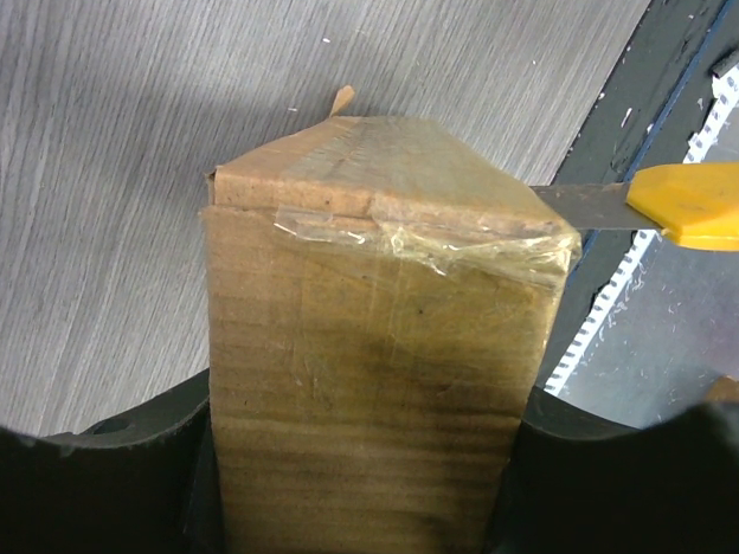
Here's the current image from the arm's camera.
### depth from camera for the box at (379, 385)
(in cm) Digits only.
7.4

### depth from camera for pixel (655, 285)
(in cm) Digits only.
39.3

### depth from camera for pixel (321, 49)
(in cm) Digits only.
21.6

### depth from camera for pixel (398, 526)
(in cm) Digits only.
8.5

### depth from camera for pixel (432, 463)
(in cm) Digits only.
7.9

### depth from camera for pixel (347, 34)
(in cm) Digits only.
21.8

